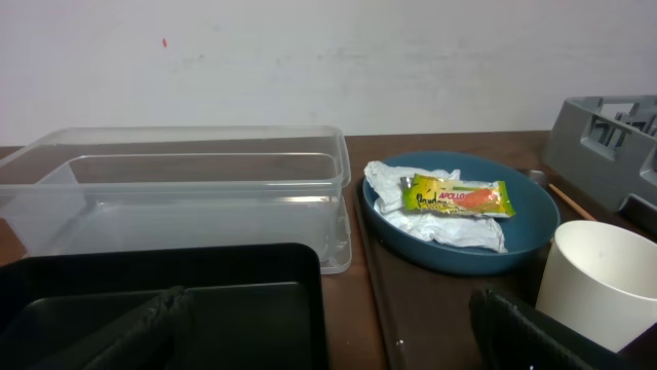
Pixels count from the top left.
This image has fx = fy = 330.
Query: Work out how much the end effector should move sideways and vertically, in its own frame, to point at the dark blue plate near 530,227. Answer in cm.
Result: Go 20.9 cm to the right and 12.0 cm down.
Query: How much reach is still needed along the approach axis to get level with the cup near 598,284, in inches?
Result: Looks like 3.5 in.
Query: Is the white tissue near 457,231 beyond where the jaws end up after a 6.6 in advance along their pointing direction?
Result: yes
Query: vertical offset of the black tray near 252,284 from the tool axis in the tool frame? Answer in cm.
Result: The up/down move of the end effector in its own frame that lines it up with the black tray near 252,284 is 14.8 cm down.
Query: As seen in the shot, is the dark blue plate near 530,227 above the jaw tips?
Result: Yes.
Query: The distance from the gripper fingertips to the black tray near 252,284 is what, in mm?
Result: Around 235 mm, I'd say.
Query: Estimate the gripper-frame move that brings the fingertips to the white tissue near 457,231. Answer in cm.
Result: In the end effector's own frame, reaching the white tissue near 457,231 takes a move of 13.9 cm to the right, 13.4 cm down and 23.6 cm forward.
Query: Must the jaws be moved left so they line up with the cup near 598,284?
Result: no
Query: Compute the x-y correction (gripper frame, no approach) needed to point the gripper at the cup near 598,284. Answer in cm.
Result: To line the gripper up with the cup near 598,284 in its own frame, it should move 16.9 cm to the right and 7.5 cm down.
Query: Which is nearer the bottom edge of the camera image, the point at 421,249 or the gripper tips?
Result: The gripper tips are closer to the bottom edge than the point at 421,249.
